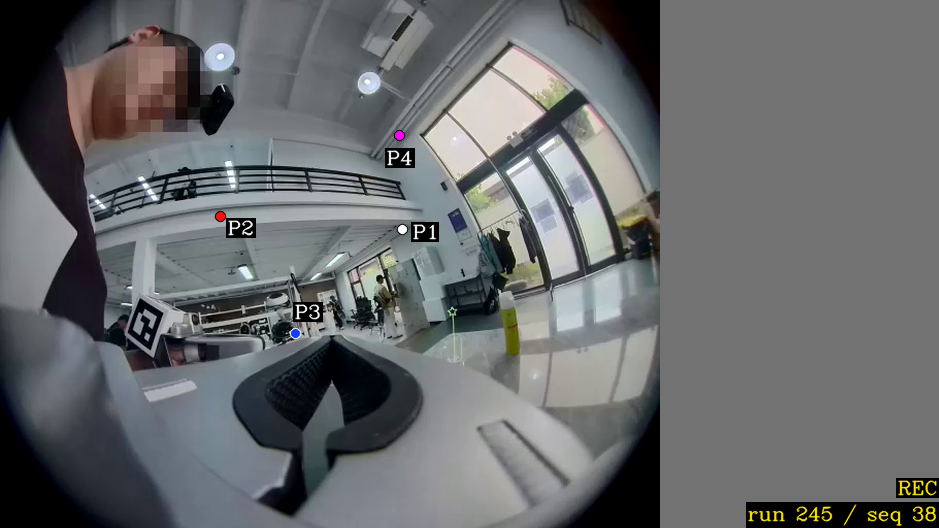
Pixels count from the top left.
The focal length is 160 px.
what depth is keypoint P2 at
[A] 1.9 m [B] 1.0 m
[A] 1.9 m
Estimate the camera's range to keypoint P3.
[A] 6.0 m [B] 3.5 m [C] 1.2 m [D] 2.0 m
[D] 2.0 m
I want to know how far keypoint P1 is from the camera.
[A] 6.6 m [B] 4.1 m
[B] 4.1 m
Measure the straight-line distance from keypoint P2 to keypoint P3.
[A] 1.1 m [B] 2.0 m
[B] 2.0 m
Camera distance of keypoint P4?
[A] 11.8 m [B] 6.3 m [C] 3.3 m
[C] 3.3 m
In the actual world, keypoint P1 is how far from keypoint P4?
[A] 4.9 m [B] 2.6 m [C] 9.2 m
[B] 2.6 m
